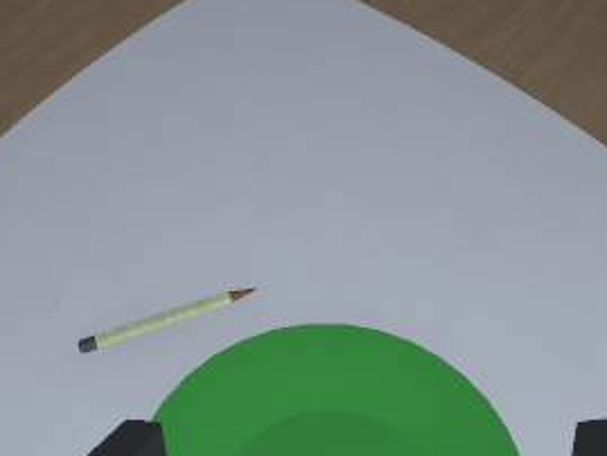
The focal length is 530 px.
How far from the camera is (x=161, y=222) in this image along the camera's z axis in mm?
423

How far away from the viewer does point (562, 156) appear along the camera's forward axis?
0.48 meters

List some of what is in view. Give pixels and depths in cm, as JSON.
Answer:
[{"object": "pencil", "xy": [161, 319], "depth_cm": 37.0}]

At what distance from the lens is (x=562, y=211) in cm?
44.6

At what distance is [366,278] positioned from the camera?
402mm

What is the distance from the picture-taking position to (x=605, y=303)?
15.67 inches

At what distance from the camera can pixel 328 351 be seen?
0.35 meters

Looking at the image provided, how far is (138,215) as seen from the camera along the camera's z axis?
42.6 cm
